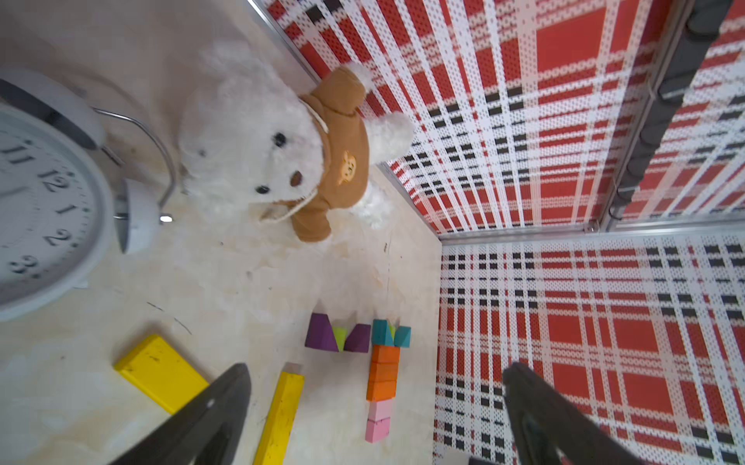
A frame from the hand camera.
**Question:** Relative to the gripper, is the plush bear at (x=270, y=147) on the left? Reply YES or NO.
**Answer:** YES.

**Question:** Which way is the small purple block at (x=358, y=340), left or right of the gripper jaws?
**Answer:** Left.

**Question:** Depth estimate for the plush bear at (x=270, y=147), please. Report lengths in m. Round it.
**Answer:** 0.22 m.

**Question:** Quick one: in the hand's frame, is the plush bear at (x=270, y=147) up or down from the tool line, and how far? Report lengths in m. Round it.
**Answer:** 0.05 m up.

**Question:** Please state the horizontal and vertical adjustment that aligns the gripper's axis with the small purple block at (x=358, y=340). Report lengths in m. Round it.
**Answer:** 0.03 m left; 0.25 m down.

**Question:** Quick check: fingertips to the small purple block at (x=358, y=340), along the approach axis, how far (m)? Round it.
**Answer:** 0.24 m.

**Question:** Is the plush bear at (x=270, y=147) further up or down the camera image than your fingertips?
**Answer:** Up.

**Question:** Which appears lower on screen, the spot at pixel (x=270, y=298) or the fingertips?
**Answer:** The fingertips.

